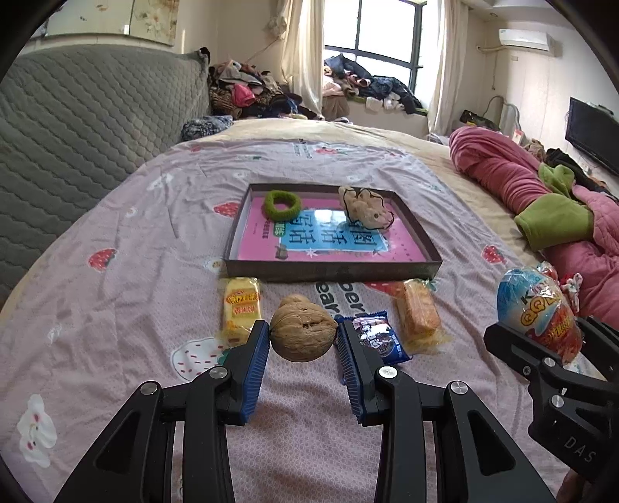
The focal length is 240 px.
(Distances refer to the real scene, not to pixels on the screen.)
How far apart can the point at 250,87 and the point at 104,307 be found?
1.905 meters

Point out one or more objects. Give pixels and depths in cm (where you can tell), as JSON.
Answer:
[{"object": "green hair ring", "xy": [282, 204]}, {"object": "beige scrunchie", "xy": [366, 209], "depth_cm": 38.2}, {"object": "orange wafer pack", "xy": [419, 315], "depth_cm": 23.5}, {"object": "bedsheet", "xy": [127, 309], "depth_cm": 23.2}, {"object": "blue cookie packet", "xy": [377, 338], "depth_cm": 22.0}, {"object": "tray", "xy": [333, 269], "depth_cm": 30.3}]

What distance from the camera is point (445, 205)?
522 millimetres

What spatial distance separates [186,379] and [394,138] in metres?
1.497

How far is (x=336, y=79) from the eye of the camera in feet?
6.966

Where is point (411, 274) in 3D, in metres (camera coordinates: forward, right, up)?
(0.318, 0.151, -0.014)

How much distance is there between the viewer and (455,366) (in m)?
0.205

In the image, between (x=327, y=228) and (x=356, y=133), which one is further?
(x=356, y=133)

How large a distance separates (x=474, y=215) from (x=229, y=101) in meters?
1.677

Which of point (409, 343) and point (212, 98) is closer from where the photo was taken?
point (409, 343)

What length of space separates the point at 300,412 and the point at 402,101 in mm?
3162

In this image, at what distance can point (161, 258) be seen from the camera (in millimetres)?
311

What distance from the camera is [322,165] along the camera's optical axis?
2.001 feet

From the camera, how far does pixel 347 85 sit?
214.0 centimetres

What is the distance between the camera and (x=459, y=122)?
7.380 ft

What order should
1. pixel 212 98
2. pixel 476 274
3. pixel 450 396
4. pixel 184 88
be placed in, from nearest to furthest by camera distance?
1. pixel 450 396
2. pixel 476 274
3. pixel 184 88
4. pixel 212 98

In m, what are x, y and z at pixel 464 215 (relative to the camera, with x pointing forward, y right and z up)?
(0.498, 0.402, 0.125)

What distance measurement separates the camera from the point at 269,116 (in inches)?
62.53
